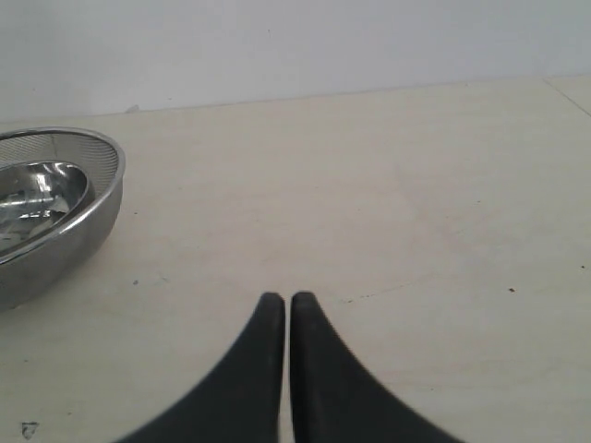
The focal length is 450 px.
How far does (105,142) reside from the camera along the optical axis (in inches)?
16.84

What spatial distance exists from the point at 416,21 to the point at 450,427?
51.5 centimetres

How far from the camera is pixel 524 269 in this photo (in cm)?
36.5

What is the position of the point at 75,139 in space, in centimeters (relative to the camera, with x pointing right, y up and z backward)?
(-21.7, 5.9, -45.4)

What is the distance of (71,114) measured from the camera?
68.0cm

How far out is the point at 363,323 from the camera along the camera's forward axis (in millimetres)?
334

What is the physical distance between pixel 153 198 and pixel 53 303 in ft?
0.50

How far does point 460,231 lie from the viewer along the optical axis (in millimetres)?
409

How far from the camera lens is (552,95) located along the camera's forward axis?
2.036ft

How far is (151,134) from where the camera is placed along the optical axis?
0.62 m

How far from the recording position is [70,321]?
0.36m

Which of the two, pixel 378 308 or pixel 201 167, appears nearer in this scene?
pixel 378 308

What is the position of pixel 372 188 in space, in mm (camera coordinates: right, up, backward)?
(82, 11, -476)

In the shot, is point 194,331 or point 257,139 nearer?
point 194,331

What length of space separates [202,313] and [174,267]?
65 mm

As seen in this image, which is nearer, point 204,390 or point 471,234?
point 204,390

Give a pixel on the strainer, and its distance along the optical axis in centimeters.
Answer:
[87, 217], 33.6 centimeters

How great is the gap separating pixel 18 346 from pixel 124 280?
0.09 metres
